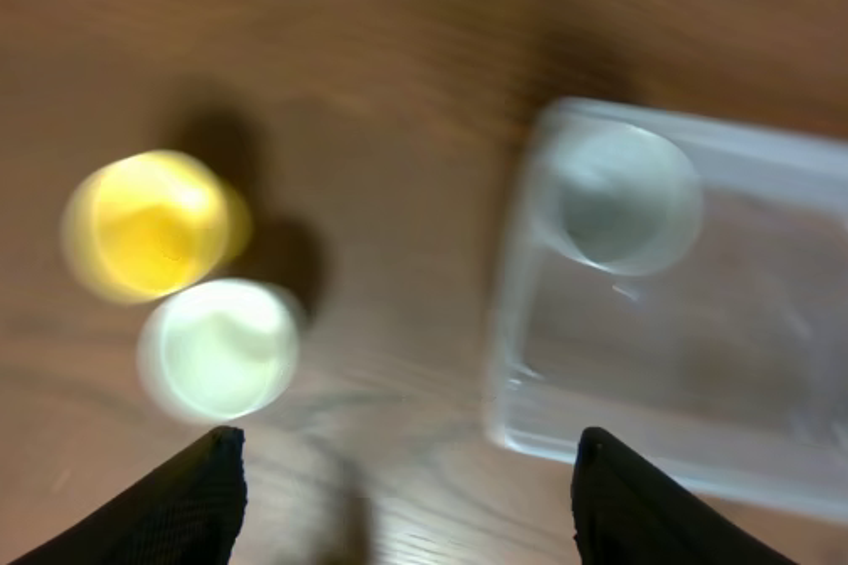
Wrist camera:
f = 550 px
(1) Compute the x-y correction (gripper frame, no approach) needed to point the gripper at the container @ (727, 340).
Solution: In gripper coordinates, pointing the fingers straight at the container @ (727, 340) calls for a shift of 22.6 centimeters to the right and 14.4 centimeters down.
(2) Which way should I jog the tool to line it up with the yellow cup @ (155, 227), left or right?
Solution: Should be left.
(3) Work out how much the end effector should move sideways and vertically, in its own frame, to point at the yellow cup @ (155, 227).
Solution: Shift 15.5 centimeters to the left and 5.7 centimeters down.
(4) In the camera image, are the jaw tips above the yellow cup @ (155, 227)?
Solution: No.
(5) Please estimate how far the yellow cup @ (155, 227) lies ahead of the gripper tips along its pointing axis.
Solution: Roughly 24.3 centimeters.
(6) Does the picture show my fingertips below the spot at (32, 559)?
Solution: No.
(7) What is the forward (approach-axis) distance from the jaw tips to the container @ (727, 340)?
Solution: Close to 24.7 centimeters.
